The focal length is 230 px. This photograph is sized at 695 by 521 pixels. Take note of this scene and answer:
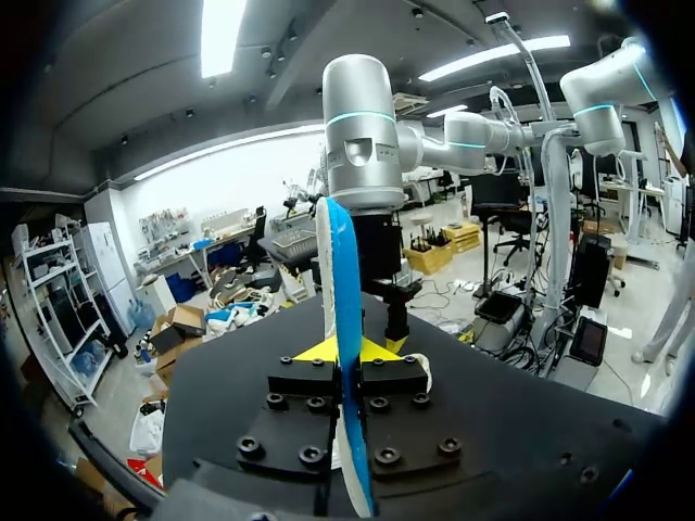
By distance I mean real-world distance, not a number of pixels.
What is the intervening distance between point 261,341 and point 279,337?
0.058 m

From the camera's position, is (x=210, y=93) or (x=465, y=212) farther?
(x=465, y=212)

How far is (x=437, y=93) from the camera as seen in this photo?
417.2cm

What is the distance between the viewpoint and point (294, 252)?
4.501 ft

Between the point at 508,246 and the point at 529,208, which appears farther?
the point at 508,246

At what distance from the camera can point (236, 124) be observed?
3.567m

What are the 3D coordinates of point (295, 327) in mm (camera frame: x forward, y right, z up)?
(627, -155, -210)

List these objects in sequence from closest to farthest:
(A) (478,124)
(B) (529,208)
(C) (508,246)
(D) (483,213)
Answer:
(A) (478,124)
(B) (529,208)
(D) (483,213)
(C) (508,246)

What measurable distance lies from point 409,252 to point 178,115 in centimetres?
456.8

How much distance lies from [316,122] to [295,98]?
2.442ft

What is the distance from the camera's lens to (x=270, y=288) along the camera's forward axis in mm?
1517

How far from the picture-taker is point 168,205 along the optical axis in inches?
137.27

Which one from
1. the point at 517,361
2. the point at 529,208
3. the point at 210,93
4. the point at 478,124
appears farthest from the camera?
the point at 210,93

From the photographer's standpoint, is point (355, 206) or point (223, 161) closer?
point (355, 206)

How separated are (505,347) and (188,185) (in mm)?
5229

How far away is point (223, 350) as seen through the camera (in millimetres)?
566

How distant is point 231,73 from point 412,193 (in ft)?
16.971

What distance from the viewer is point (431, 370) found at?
1.224 ft

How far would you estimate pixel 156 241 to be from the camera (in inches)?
133.11

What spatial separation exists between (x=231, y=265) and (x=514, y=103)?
708.1 centimetres

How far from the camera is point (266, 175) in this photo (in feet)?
14.360

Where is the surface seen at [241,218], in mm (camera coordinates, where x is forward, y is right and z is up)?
(4246, -2183, 723)

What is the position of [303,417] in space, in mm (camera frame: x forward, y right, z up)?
(61, -15, -54)
